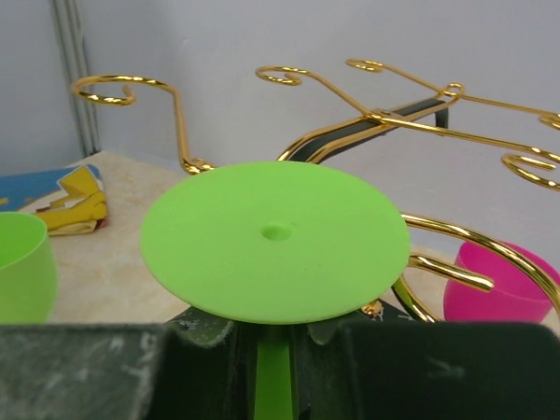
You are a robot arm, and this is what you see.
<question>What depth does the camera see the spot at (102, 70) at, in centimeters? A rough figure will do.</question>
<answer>The spot at (102, 70) sits about 76 centimeters away.</answer>
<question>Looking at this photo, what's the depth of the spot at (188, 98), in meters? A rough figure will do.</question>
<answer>The camera is 0.71 meters from the spot at (188, 98).</answer>
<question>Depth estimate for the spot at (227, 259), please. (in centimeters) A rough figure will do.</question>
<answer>I'd say 10 centimeters.</answer>
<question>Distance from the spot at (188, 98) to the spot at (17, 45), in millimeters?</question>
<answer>About 311 millimeters apart.</answer>
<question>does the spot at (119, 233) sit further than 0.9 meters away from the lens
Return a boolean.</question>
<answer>false</answer>
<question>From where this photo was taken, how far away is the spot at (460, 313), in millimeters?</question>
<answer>317 millimeters from the camera.</answer>
